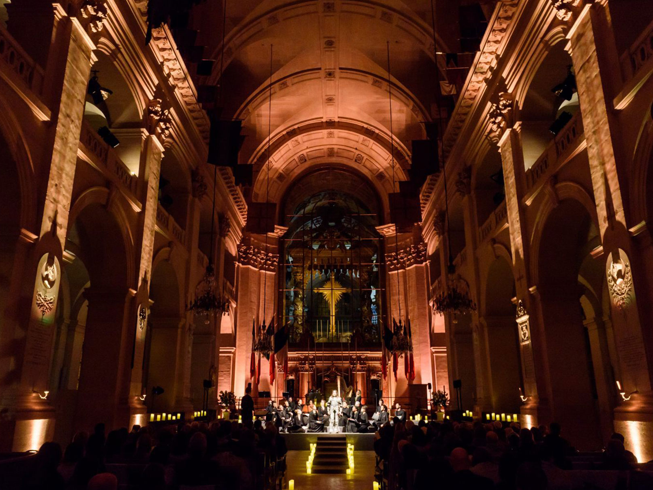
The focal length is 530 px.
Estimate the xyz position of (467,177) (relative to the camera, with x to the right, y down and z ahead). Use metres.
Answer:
(4.31, -2.06, 16.12)

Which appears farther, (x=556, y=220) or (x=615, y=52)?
(x=556, y=220)

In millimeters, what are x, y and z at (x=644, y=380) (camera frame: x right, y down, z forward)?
(4276, 1817, 7177)

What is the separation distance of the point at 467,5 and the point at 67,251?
12.1m

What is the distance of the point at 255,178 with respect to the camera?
2445cm

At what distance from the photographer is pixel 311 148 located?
85.3ft

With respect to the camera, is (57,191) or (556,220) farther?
(556,220)

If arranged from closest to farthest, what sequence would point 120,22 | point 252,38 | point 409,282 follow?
point 120,22 → point 252,38 → point 409,282

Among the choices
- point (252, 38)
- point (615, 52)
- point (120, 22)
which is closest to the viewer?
point (615, 52)

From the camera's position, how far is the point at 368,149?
25.2 meters

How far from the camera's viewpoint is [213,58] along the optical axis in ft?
55.3

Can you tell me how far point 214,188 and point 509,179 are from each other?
793 cm

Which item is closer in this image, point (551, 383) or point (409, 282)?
point (551, 383)

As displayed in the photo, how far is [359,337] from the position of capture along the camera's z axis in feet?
83.5

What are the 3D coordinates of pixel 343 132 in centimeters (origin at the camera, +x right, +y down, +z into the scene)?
(79, -527, 2469)

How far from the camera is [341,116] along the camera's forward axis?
24.0 m

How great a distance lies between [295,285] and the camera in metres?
26.8

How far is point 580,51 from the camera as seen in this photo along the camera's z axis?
355 inches

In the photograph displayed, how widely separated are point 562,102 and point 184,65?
29.5 feet

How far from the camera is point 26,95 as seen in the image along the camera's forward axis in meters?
7.43

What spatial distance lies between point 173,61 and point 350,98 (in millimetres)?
11161

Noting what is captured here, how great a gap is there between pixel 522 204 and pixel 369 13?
9.22 metres

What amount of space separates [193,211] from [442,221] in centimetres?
893
